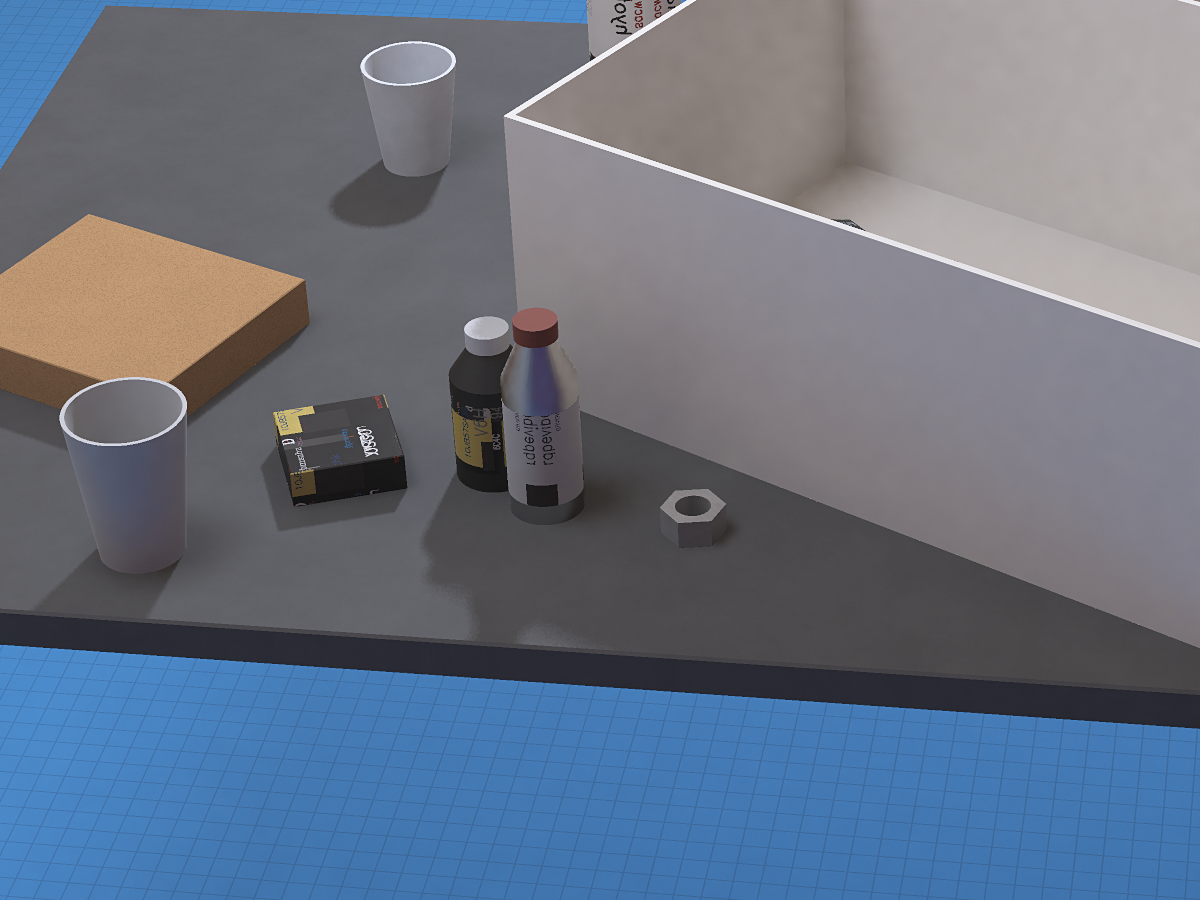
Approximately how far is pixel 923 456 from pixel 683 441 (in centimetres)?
20.8

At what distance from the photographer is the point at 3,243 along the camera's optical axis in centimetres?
281.8

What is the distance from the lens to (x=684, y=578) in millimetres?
2401

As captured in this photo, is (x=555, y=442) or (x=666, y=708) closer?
(x=555, y=442)

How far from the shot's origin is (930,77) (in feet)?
9.050

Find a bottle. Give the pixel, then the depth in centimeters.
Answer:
[541, 423], 241.6 centimeters

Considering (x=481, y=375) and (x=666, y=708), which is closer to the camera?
(x=481, y=375)

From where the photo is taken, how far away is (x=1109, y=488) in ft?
7.527

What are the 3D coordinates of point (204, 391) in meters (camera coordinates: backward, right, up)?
(-2.605, -0.282, 0.042)

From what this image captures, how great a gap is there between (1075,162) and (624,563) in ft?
1.738

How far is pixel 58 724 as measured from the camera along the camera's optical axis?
11.535 feet

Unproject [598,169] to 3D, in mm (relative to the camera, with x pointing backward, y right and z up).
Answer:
(-2451, -1, 188)

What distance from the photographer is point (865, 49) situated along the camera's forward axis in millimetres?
2787

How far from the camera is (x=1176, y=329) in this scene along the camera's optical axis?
2623 millimetres

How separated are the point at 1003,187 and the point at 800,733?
2.739ft

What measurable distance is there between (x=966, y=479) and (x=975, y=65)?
47.1 cm

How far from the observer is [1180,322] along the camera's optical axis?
2.631 metres

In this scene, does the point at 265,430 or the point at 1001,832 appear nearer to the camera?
the point at 265,430
